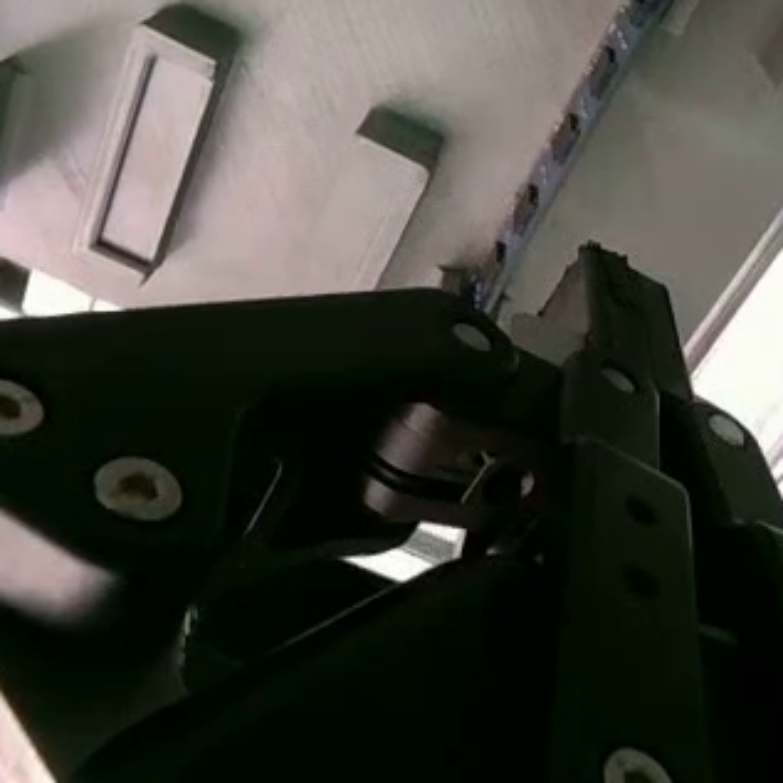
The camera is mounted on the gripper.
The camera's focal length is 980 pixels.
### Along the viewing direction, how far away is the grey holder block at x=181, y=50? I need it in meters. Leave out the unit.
0.193

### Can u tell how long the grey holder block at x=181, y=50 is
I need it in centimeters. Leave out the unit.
5.9

